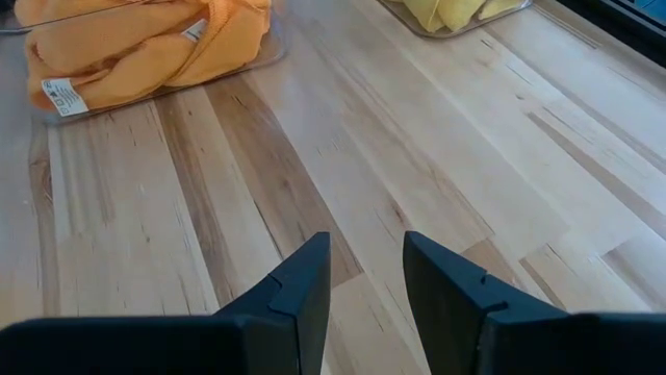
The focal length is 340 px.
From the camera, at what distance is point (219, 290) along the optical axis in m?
0.211

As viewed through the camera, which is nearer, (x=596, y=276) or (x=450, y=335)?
(x=450, y=335)

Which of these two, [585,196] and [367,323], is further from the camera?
[585,196]

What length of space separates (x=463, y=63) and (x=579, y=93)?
9.9cm

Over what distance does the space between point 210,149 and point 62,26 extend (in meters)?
0.133

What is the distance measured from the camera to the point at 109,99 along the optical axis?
28.1cm

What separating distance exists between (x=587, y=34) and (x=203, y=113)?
0.368m

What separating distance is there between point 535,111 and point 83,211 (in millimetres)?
358

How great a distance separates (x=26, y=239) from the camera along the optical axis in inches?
9.21

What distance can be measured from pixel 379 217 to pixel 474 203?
0.220 feet

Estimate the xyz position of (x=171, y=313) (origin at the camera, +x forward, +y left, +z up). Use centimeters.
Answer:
(20.4, 10.3, -7.6)

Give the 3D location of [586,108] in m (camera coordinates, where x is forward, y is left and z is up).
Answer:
(0.275, -0.202, 0.066)

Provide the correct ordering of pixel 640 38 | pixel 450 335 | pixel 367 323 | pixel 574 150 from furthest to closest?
1. pixel 640 38
2. pixel 574 150
3. pixel 367 323
4. pixel 450 335

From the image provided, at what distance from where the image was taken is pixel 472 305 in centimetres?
6.3

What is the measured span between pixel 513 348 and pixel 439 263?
3.2 cm

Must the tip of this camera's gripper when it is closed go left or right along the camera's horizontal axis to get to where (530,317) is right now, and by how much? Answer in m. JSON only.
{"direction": "right", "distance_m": 0.022}

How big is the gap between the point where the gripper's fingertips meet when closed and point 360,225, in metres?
0.121

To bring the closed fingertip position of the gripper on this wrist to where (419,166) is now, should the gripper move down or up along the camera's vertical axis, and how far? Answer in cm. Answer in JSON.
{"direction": "up", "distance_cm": 3.5}

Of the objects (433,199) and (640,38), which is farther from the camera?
(640,38)

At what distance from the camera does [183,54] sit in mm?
277

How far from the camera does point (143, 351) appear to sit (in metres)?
0.035

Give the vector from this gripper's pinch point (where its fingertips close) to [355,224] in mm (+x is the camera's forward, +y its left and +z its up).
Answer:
(122, 0, -6)

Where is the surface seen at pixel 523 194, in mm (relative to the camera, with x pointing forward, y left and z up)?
(237, -129, -4)

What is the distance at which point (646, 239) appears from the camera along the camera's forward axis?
0.217m

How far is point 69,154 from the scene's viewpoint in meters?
0.272

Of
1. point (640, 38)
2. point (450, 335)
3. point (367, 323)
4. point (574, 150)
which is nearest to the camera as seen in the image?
point (450, 335)

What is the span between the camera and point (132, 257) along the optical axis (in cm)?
22.4
